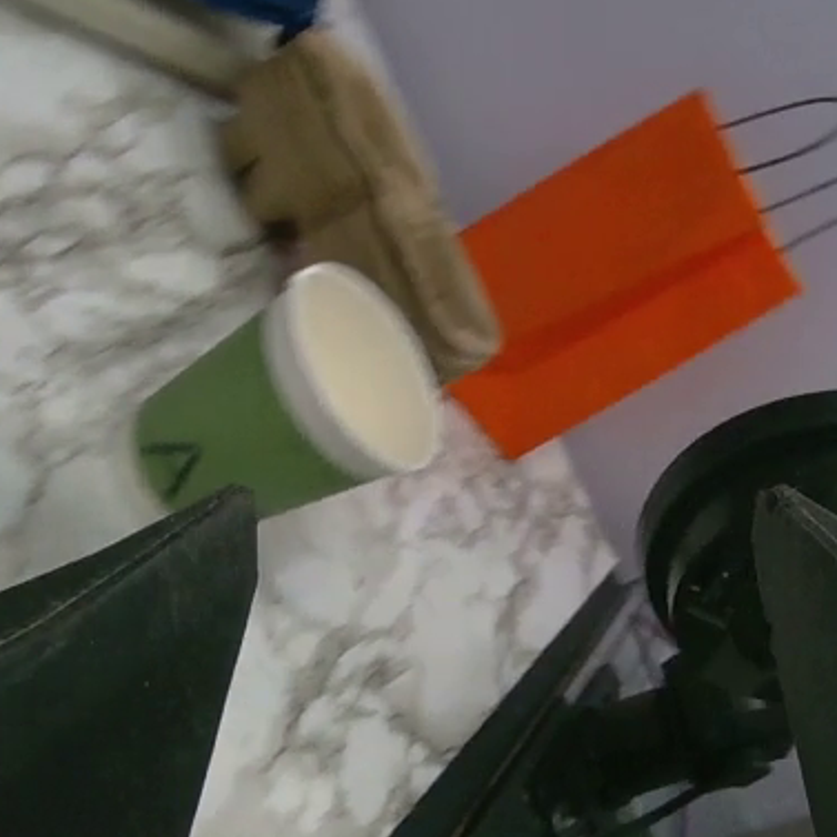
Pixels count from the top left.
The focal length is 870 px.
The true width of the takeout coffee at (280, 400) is 7.4 cm.
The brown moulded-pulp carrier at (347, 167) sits 48.5 cm from the camera.
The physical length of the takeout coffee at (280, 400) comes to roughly 12.4 cm.
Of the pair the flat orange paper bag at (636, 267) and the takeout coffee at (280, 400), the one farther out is the flat orange paper bag.
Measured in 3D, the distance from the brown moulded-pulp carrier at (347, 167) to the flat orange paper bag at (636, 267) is 24.1 cm.
